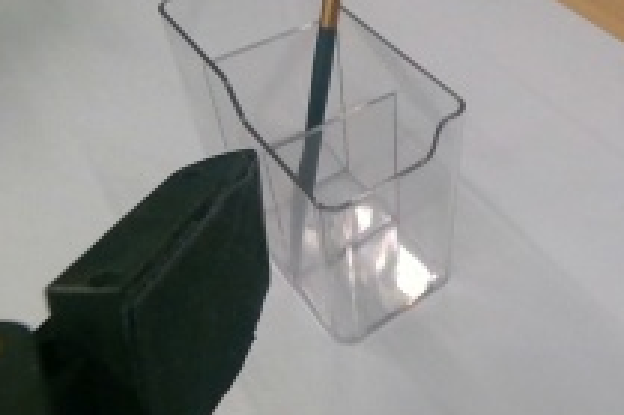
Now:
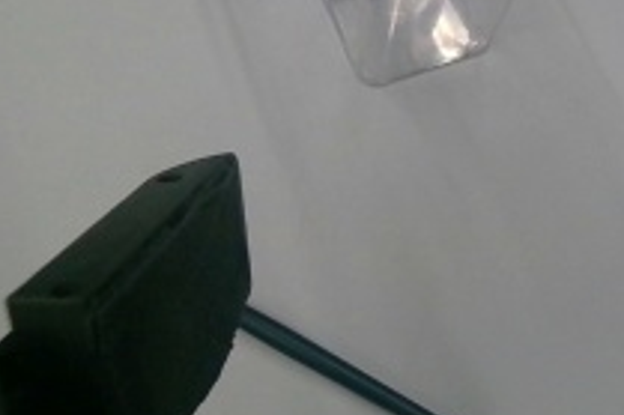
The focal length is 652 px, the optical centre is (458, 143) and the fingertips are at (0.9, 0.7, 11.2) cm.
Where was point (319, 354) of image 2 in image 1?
out of view
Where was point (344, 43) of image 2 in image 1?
[316, 312]
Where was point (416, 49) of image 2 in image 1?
[384, 299]
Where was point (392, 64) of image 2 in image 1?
[364, 318]
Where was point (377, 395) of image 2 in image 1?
out of view
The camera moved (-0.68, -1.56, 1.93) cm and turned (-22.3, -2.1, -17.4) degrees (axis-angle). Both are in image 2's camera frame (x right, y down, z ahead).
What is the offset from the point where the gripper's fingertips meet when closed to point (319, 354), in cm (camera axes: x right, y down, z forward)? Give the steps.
Same point in image 1: out of view, so can't triangulate
Depth by eye ≈ 21.5 cm
Right of the camera = (x - centre x) * depth / focal length = (319 - 458) * 21.5 / 652 = -4.6 cm
Down from the camera = (y - centre y) * depth / focal length = (354 - 143) * 21.5 / 652 = 7.0 cm
Offset = (right, down, depth) - fingertips = (-4.6, 7.0, 21.5) - (0.9, 0.7, 11.2) = (-5.5, 6.3, 10.3) cm
Between the fingers? no
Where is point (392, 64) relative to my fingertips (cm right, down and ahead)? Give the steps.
Same point in image 1: (364, 318)
Lens distortion: small
With the camera's turn undone = (364, 318) rotated by (22.3, 2.1, 17.4) degrees = (381, 32)
Disparity in y = 32 - 64 = -32 px
Pixels from centre = 32 - 143 = -111 px
Depth = (focal length * move down - pixels from centre * move ahead) / disparity = (652 * (-1.56) - (-111) * 1.93) / (-32) = (-1017.12 - (-214.23)) / (-32) = -802.89 / (-32) = 25.1 cm
Right of the camera = (x - centre x) * depth / focal length = (392 - 458) * 25.1 / 652 = -2.5 cm
Down from the camera = (y - centre y) * depth / focal length = (64 - 143) * 25.1 / 652 = -3.0 cm
Offset = (right, down, depth) - fingertips = (-2.5, -3.0, 25.1) - (0.9, 0.7, 11.2) = (-3.4, -3.7, 13.9) cm
Between the fingers? no
